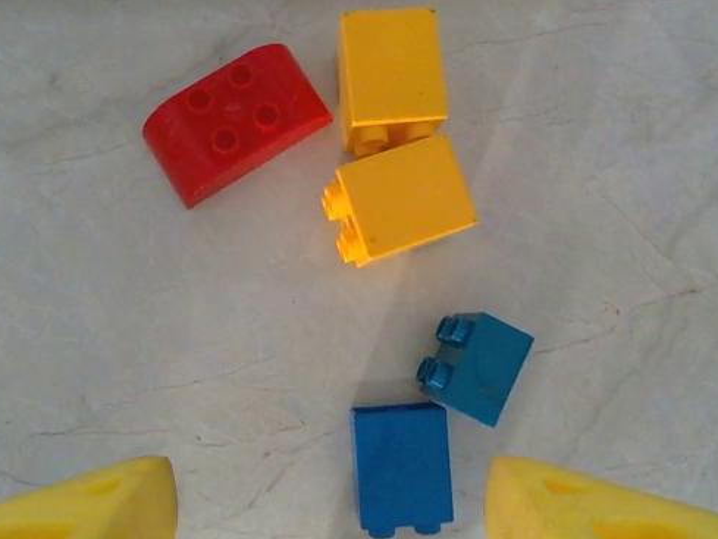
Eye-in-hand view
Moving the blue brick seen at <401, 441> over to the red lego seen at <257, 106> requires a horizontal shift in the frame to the left.
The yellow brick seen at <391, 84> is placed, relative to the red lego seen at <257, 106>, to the right in this shot.
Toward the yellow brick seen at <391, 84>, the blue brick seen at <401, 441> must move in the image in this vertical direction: up.
